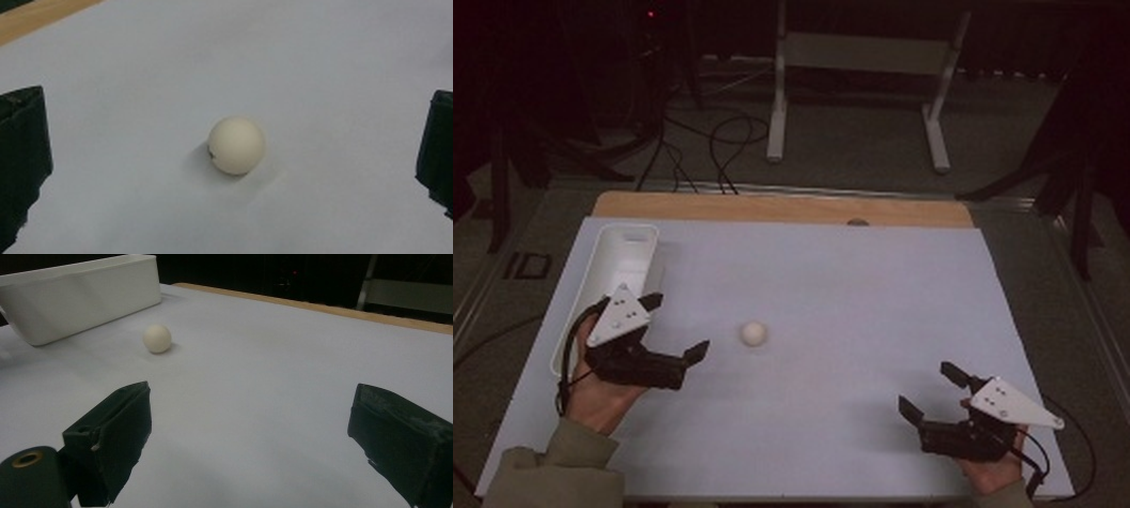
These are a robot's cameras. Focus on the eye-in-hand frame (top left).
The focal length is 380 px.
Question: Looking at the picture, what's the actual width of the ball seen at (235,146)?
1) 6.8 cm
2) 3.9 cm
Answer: 2) 3.9 cm

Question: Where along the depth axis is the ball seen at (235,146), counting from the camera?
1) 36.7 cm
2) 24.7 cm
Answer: 2) 24.7 cm

